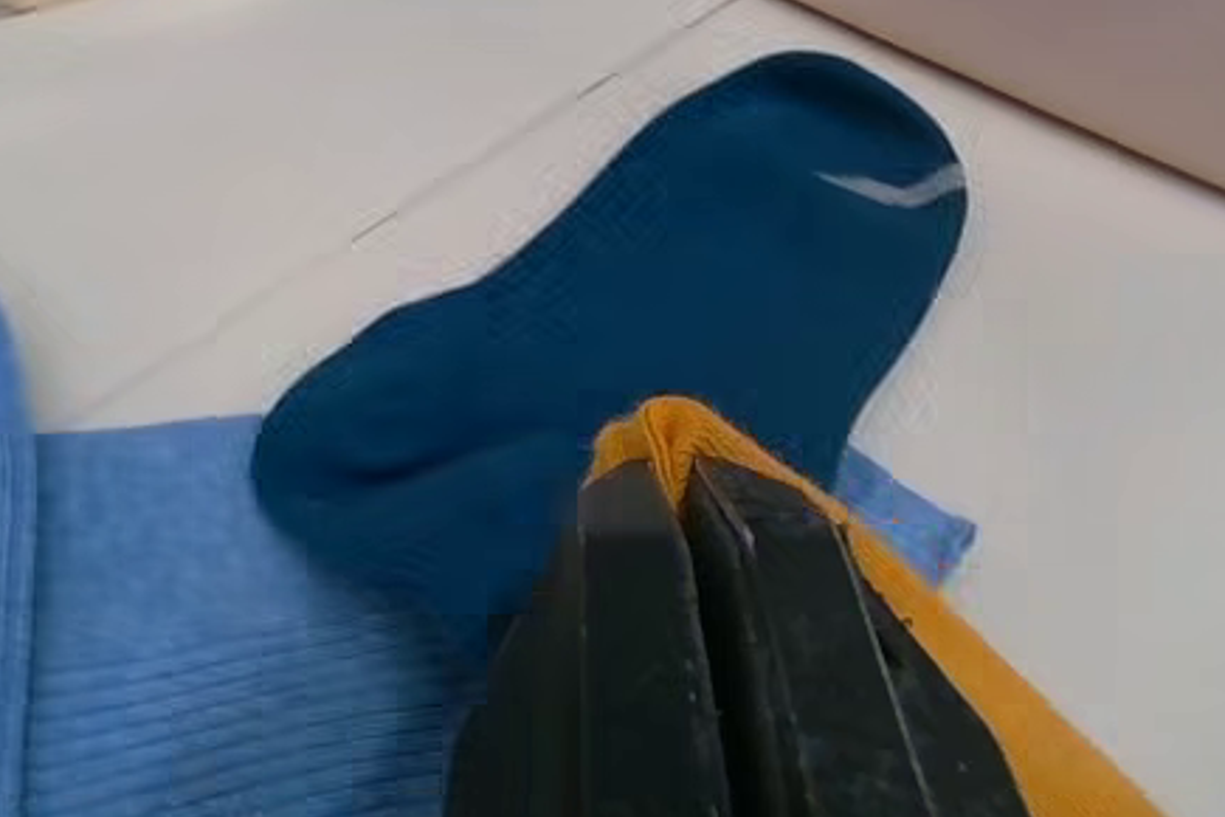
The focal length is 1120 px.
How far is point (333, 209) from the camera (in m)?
0.24
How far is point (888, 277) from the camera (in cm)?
24.3
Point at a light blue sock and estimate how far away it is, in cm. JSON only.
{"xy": [235, 714], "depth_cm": 14.6}
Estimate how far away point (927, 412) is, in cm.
21.8
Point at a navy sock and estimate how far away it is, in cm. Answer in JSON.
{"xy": [750, 263], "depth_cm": 23.3}
